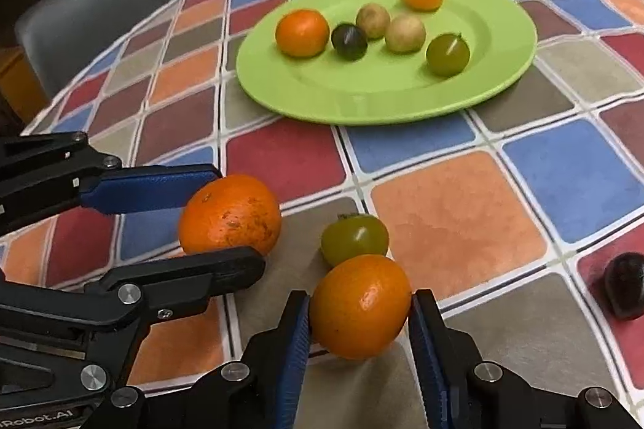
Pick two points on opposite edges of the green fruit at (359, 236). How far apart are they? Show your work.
Real size ≈ 2.8 cm
Endpoints: (319, 245), (387, 230)
Apparent size = sqrt((387 - 319)^2 + (245 - 230)^2) = 70 px
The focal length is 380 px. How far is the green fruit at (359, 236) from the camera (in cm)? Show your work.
Distance = focal length * real size / apparent size = 380 * 2.8 / 70 = 15.2 cm
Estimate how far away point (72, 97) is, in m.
0.347
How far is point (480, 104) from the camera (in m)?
0.218
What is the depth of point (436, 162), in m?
0.194
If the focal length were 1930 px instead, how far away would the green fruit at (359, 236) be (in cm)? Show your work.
Distance = focal length * real size / apparent size = 1930 * 2.8 / 70 = 77.2 cm
